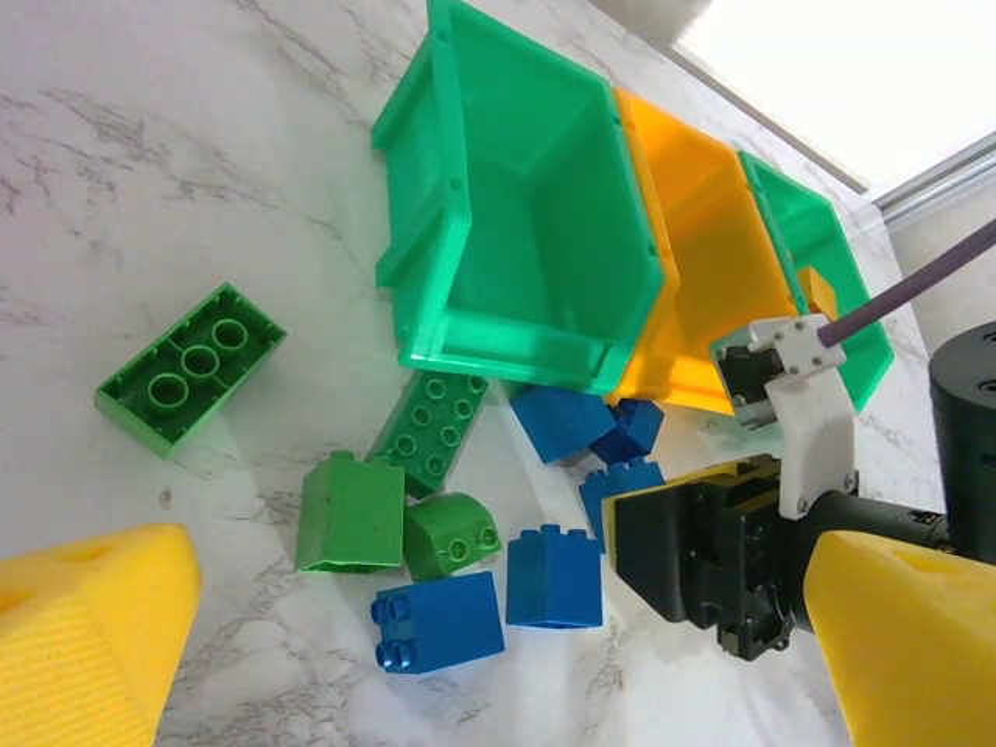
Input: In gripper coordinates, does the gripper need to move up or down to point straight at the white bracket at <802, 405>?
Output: down
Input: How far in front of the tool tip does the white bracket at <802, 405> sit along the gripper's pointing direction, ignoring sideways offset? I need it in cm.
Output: 11.8
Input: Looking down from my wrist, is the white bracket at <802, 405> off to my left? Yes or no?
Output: no
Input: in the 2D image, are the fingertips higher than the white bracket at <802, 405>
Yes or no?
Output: no
